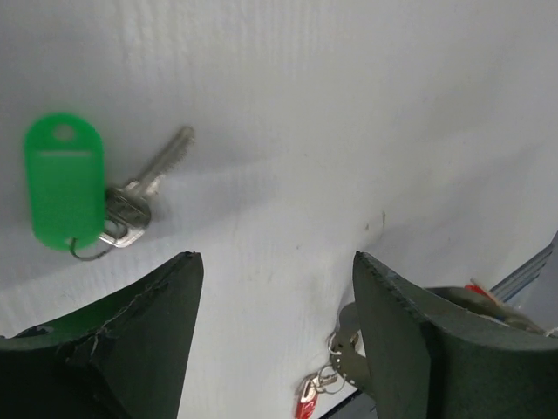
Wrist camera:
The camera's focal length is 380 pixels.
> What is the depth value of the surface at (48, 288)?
Maybe 140 mm.
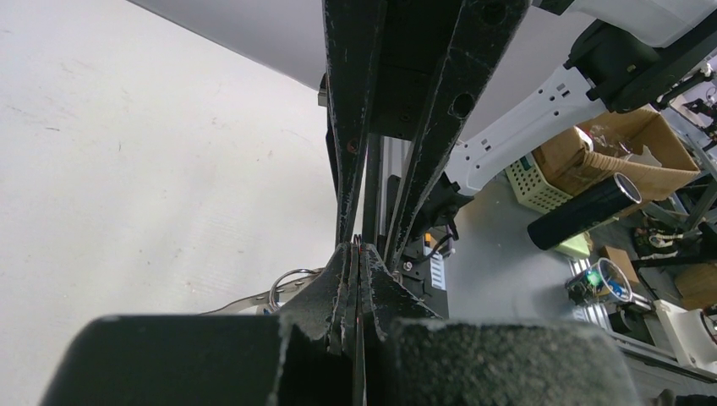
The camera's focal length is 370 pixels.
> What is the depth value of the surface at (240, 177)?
Maybe 515 mm.
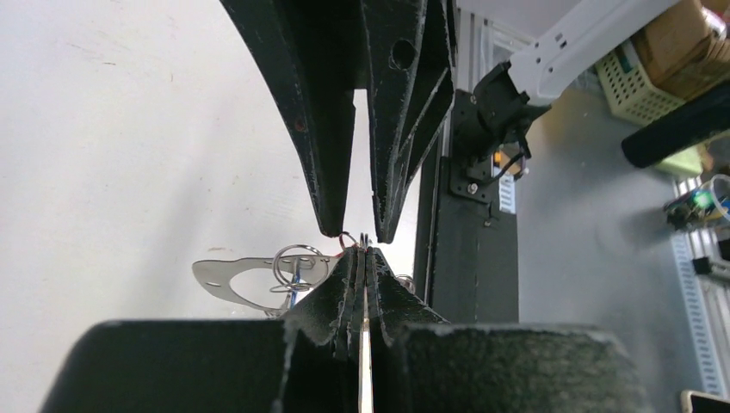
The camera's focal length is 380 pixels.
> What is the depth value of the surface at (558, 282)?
Maybe 542 mm.
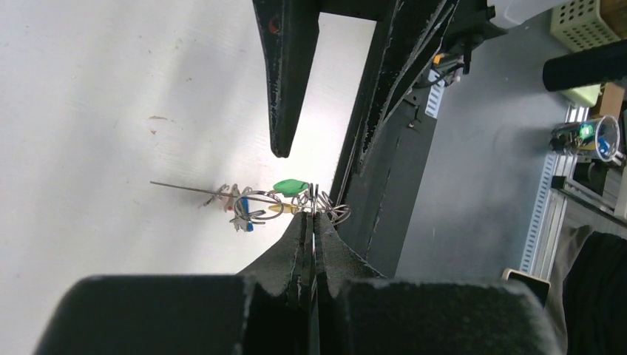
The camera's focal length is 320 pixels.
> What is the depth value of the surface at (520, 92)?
Maybe 638 mm.
